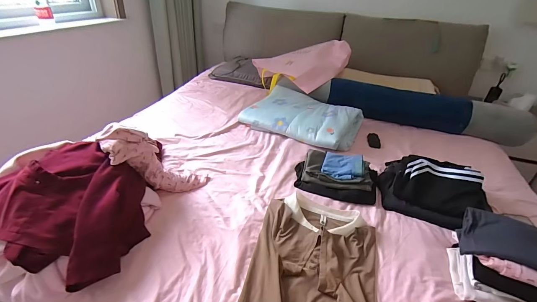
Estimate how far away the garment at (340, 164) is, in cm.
101.3
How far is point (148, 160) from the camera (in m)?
0.837
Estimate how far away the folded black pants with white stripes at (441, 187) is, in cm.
94.2
